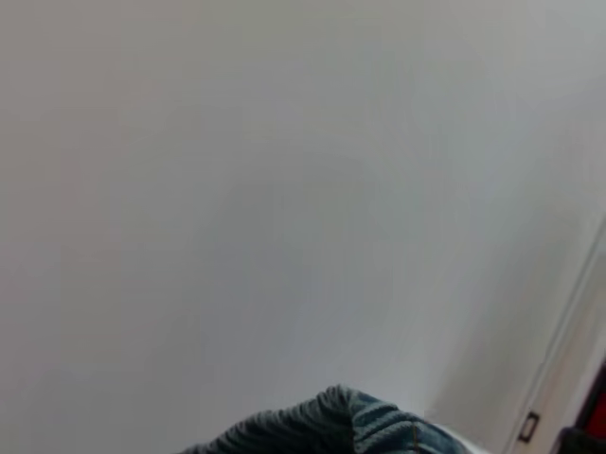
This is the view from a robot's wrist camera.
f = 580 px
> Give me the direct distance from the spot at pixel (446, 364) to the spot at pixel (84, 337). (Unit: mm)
616 millimeters
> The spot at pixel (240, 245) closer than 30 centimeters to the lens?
no
